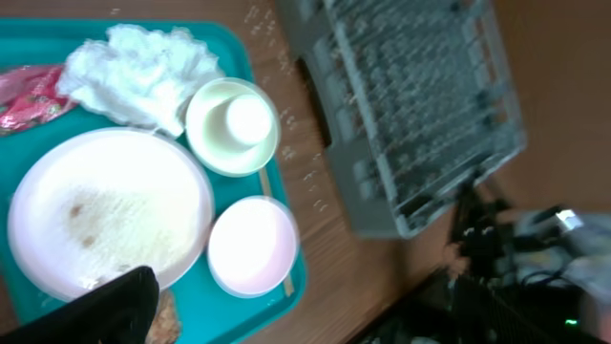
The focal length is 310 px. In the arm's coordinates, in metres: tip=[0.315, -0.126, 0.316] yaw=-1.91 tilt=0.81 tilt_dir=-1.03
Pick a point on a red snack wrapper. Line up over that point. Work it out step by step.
Red snack wrapper: pixel (32, 105)
Where the gripper would land: (151, 231)
Offset right in the picture: about -0.115 m
Offset up in the picture: about 0.123 m
Picture right, in the arm's axes = (cos(yaw), sin(yaw)) = (cos(-1.91), sin(-1.91)) = (-0.333, -0.943)
Picture up, in the arm's axes = (-sin(yaw), cos(yaw)) = (0.943, -0.333)
Move = offset right * picture right + offset up * picture up = -0.115 * (-0.333, -0.943) + 0.123 * (0.943, -0.333) = (0.154, 0.067) m
Target = tip + move = (0.315, -0.126) + (0.154, 0.067) = (0.469, -0.059) m
Length of the move = sqrt(0.154^2 + 0.067^2) = 0.168 m
Lined up to begin with (within 0.02 m)? 0.168 >= 0.02, so no
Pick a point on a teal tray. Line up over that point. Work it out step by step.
Teal tray: pixel (221, 318)
Where the gripper would land: (151, 231)
Offset right in the picture: about 0.091 m
Offset up in the picture: about -0.113 m
Picture right, in the arm's axes = (cos(yaw), sin(yaw)) = (cos(-1.91), sin(-1.91)) = (-0.333, -0.943)
Picture up, in the arm's axes = (-sin(yaw), cos(yaw)) = (0.943, -0.333)
Move = offset right * picture right + offset up * picture up = 0.091 * (-0.333, -0.943) + (-0.113) * (0.943, -0.333) = (-0.137, -0.048) m
Target = tip + move = (0.315, -0.126) + (-0.137, -0.048) = (0.178, -0.174) m
Length of the move = sqrt((-0.137)^2 + (-0.048)^2) = 0.145 m
Lined up to begin with (within 0.02 m)? 0.145 >= 0.02, so no
